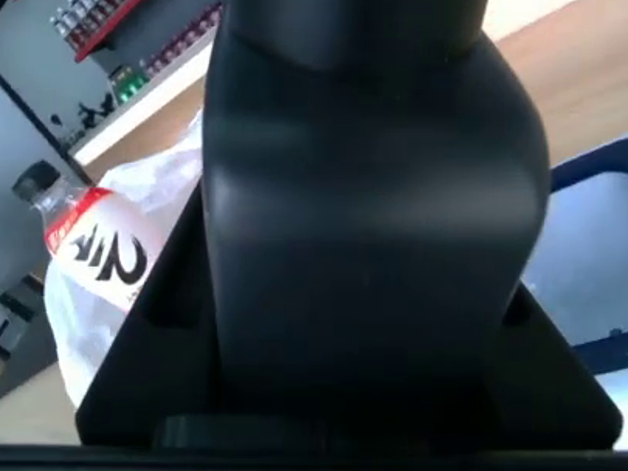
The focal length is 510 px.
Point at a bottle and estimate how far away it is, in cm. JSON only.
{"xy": [103, 239], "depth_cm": 33.8}
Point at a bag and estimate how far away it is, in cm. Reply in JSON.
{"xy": [154, 180], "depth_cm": 39.6}
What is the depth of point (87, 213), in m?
0.339
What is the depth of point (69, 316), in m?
0.397
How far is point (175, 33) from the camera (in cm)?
212.5
